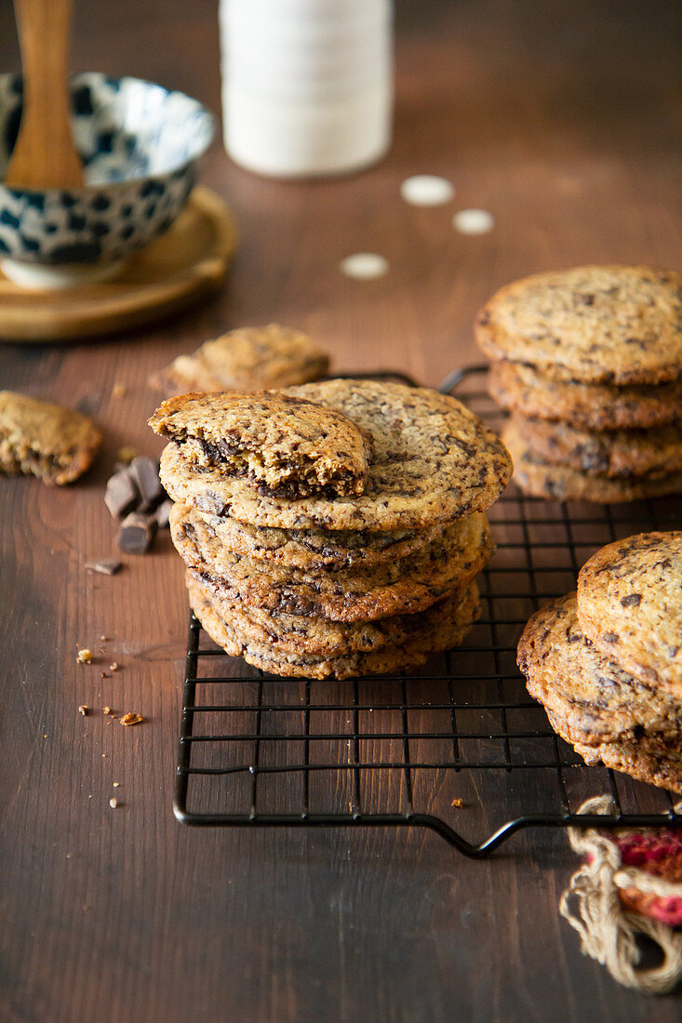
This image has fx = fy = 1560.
1. Please tell me the depth of the broken cookie half seen at column 268, row 442 as seen from the camera.
17.0 inches
